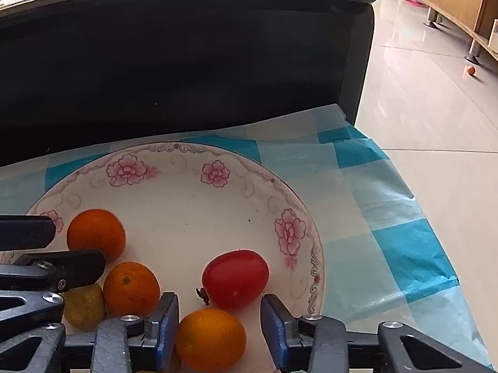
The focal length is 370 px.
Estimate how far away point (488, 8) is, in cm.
89.4
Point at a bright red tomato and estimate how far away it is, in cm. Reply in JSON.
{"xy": [234, 278], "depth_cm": 17.7}
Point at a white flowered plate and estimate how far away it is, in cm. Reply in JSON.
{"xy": [188, 205], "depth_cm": 23.2}
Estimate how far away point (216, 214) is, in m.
0.226
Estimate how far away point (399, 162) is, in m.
0.699
